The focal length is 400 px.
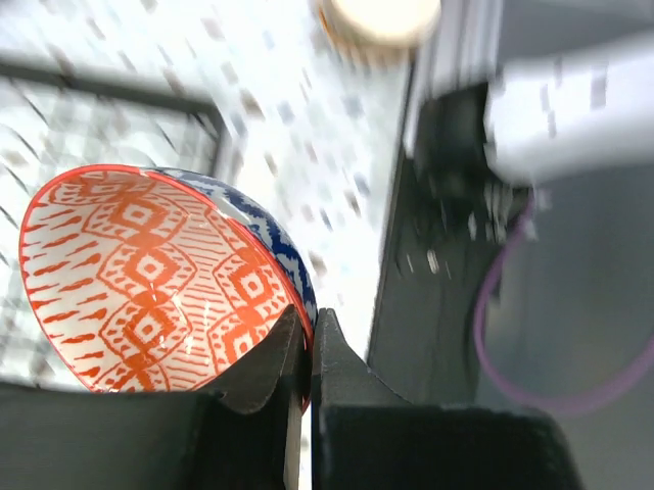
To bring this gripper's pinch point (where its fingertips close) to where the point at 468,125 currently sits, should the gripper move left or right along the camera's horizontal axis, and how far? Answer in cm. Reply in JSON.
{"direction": "right", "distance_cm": 10.4}

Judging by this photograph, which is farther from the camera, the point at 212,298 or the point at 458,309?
the point at 458,309

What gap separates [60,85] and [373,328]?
37.7 cm

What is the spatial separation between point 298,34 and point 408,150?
7.12 inches

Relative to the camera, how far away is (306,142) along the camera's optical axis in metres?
0.428

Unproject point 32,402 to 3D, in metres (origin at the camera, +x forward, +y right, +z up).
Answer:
(0.032, -0.025, -0.013)

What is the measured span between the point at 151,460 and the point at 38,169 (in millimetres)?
484

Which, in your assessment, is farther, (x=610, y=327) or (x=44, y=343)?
(x=610, y=327)

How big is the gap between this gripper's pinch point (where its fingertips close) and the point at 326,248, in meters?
0.267

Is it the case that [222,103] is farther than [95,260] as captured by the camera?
Yes

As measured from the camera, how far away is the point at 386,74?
44.6cm

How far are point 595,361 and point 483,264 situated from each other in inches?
6.06

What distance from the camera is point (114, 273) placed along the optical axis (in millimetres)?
165

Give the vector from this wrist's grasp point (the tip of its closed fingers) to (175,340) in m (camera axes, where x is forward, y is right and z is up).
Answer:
(0.024, -0.061, -0.016)

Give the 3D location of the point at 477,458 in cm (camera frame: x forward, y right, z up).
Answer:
(3.0, 1.1, -1.6)

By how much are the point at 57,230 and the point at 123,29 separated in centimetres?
38.6

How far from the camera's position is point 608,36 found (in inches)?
18.30

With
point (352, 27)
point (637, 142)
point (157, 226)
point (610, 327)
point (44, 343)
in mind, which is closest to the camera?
point (157, 226)

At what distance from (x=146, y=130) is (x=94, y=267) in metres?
0.305

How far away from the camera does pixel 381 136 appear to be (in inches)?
17.13

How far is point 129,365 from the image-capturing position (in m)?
0.167

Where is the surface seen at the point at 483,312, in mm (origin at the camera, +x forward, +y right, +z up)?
(411, 155, -67)

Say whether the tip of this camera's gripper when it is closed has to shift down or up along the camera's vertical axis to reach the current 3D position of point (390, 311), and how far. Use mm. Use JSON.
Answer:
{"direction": "down", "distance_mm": 41}

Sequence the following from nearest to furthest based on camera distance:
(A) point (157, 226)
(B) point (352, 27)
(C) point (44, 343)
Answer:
1. (A) point (157, 226)
2. (B) point (352, 27)
3. (C) point (44, 343)

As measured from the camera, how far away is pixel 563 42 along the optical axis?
18.13 inches

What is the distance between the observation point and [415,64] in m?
0.449

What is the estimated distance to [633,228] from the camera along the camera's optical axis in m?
0.435
